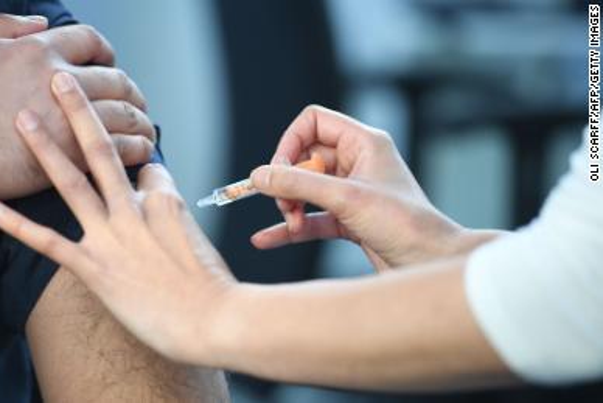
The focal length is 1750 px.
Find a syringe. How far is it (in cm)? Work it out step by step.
Position in the image: (249, 187)
Edge pixels: (196, 204), (324, 161)
Apparent span = sqrt((324 - 196)^2 + (204 - 161)^2) = 135 px
True span ≈ 9.0 cm
Distance from the camera = focal length * true span / apparent span = 1750 * 9.0 / 135 = 116.7 cm
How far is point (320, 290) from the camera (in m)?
0.983
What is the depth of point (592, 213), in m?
0.954
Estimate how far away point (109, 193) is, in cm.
101.6
